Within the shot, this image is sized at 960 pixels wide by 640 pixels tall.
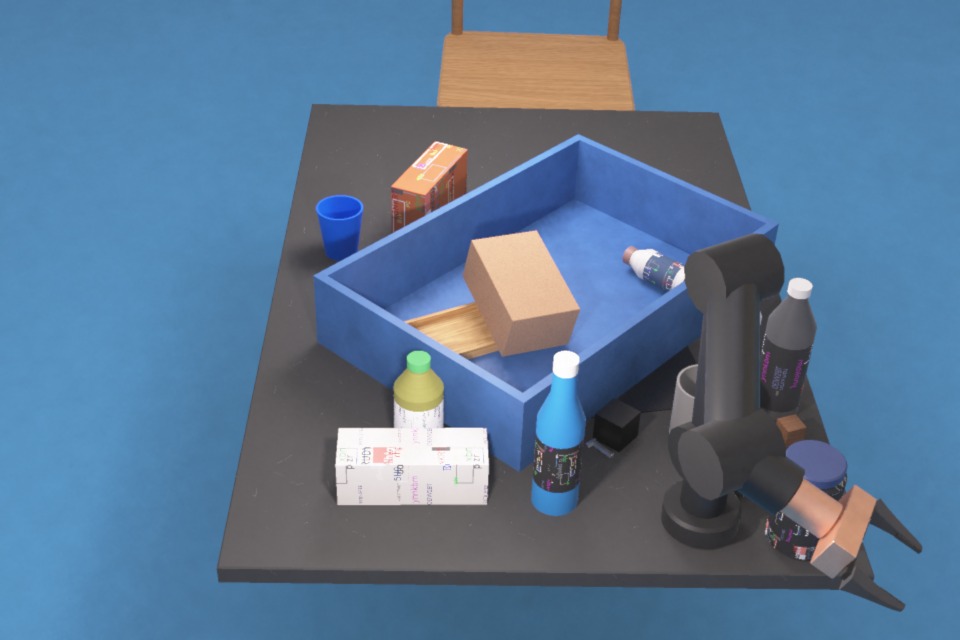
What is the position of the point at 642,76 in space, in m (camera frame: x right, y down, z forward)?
(0.507, -0.760, 4.026)

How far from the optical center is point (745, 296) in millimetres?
1385

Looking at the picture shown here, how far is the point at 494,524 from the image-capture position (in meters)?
1.628

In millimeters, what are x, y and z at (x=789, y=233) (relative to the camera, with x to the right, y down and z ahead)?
(796, -222, 3318)

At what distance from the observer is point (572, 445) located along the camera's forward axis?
1.575 metres

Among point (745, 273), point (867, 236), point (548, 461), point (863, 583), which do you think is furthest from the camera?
point (867, 236)

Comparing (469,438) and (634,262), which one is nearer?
(469,438)

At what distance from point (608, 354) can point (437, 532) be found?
0.345 meters

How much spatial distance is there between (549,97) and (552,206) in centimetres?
73.5

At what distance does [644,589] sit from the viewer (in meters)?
2.339

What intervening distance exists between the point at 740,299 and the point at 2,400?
185.3cm

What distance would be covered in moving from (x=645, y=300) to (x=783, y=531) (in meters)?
0.543

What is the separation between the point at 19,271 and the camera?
3086mm

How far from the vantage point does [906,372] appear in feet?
9.413

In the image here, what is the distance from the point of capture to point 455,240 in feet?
6.714

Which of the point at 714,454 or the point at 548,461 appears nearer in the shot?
the point at 714,454

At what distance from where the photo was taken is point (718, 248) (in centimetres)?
140.4

